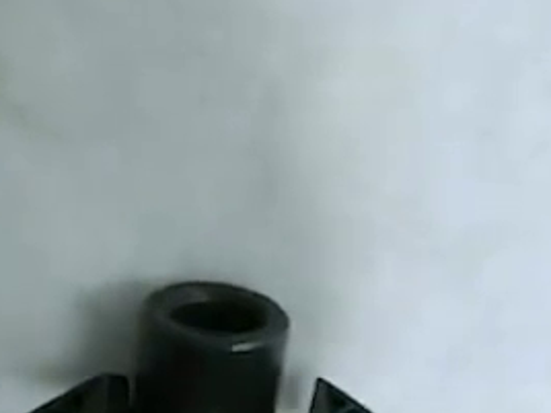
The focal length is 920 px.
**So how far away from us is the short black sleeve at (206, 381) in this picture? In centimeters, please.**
12.2 cm from the camera.

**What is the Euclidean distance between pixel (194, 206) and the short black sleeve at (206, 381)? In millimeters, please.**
28 mm

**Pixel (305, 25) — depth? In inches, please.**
Close to 5.1 in.

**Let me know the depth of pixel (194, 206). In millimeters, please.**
The depth is 137 mm.

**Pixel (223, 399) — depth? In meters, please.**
Somewhere near 0.123 m.

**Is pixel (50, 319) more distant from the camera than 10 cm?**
Yes

